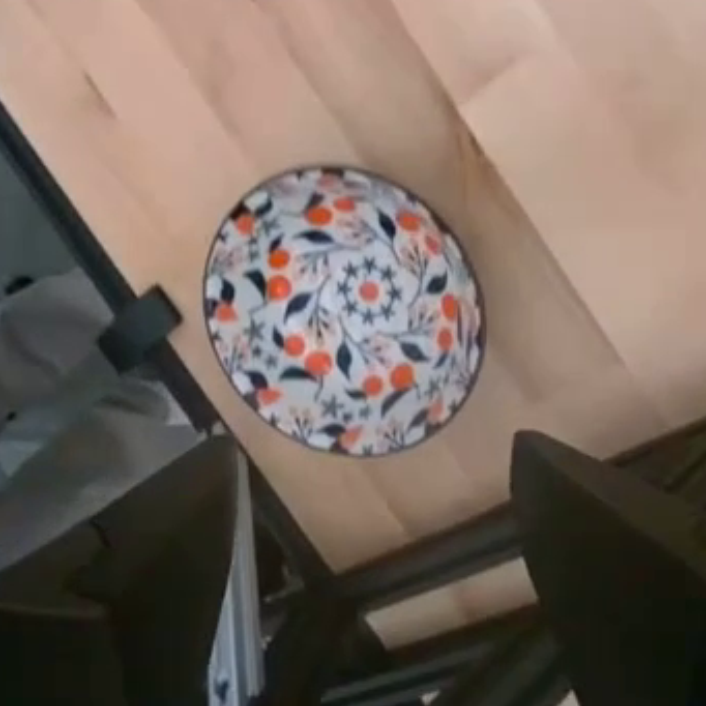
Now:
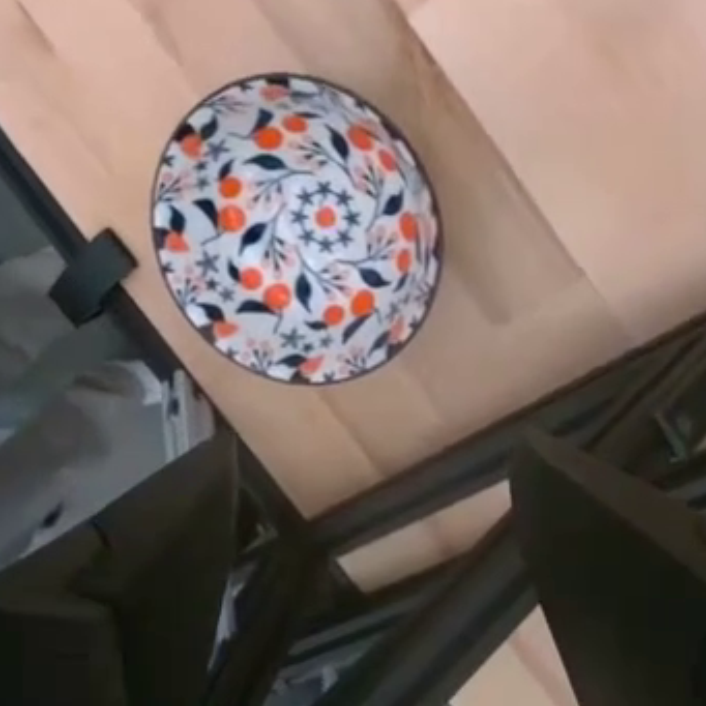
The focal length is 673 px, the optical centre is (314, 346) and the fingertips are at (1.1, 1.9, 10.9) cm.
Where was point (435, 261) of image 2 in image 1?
[477, 348]
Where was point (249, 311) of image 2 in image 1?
[291, 378]
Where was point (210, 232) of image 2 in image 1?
[257, 301]
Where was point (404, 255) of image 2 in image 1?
[445, 334]
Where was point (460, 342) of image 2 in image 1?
[496, 417]
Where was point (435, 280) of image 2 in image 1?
[476, 368]
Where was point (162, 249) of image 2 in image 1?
[212, 318]
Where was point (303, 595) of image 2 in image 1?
[332, 648]
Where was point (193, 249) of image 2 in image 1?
[241, 318]
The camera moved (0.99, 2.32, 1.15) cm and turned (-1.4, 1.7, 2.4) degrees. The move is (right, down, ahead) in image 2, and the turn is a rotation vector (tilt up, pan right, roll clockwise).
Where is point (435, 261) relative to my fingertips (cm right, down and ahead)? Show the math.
In image 1: (477, 348)
Lens distortion: small
Without the rotation = (477, 348) rotated by (1.4, -1.7, -2.4) degrees = (456, 325)
Parallax in y = 325 - 261 = 64 px
Pixels from centre = 325 - 346 = -21 px
Depth = (focal length * move down - pixels from centre * move ahead) / parallax = (673 * 2.32 - (-21) * 1.15) / 64 = (1561.36 - (-24.15)) / 64 = 1585.51 / 64 = 24.8 cm
Right of the camera = (x - centre x) * depth / focal length = (435 - 314) * 24.8 / 673 = 4.5 cm
Down from the camera = (y - centre y) * depth / focal length = (261 - 346) * 24.8 / 673 = -3.1 cm
From the fingertips = (right, down, depth) - fingertips = (4.5, -3.1, 24.8) - (1.1, 1.9, 10.9) = (3.4, -5.0, 13.9) cm
Would the fingertips close on that exact spot? no
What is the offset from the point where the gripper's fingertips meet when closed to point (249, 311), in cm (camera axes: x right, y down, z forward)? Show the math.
In image 1: (291, 378)
Lens distortion: small
Without the rotation = (291, 378) rotated by (1.4, -1.7, -2.4) degrees = (272, 363)
Parallax in y = 363 - 311 = 52 px
Pixels from centre = 363 - 346 = 17 px
Depth = (focal length * move down - pixels from centre * move ahead) / parallax = (673 * 2.32 - 17 * 1.15) / 52 = (1561.36 - 19.55) / 52 = 1541.81 / 52 = 29.7 cm
Right of the camera = (x - centre x) * depth / focal length = (249 - 314) * 29.7 / 673 = -2.9 cm
Down from the camera = (y - centre y) * depth / focal length = (311 - 346) * 29.7 / 673 = -1.5 cm
From the fingertips = (right, down, depth) - fingertips = (-2.9, -1.5, 29.7) - (1.1, 1.9, 10.9) = (-4.0, -3.4, 18.8) cm
Would the fingertips close on that exact spot? no
